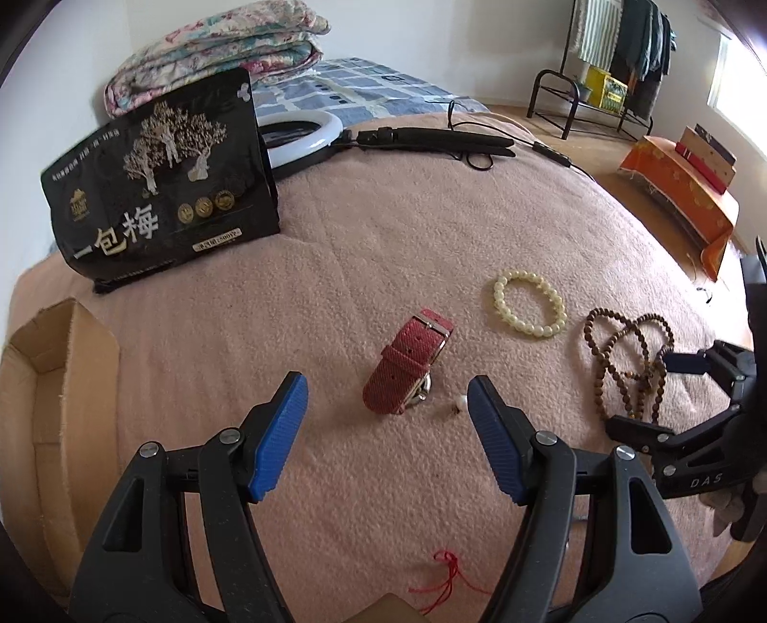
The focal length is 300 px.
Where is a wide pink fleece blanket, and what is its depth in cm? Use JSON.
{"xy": [384, 236], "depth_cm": 24.5}
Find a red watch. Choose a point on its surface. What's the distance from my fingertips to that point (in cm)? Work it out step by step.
Where the fingertips would meet: at (383, 379), depth: about 13.1 cm
Red watch: at (400, 381), depth: about 12.6 cm
Ahead = object depth - fingertip depth = 12.6 - 13.1 = -0.5 cm
Right of the fingertips: about 0.8 cm
Down from the fingertips: about 0.0 cm
Total distance = sqrt(ahead^2 + right^2 + down^2) = sqrt((-0.5)^2 + 0.8^2 + 0.0^2) = 0.9 cm
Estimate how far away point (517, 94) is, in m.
1.536
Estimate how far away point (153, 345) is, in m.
0.177
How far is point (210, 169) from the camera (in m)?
0.186
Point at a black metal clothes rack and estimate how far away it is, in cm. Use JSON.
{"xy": [571, 96], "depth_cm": 112.9}
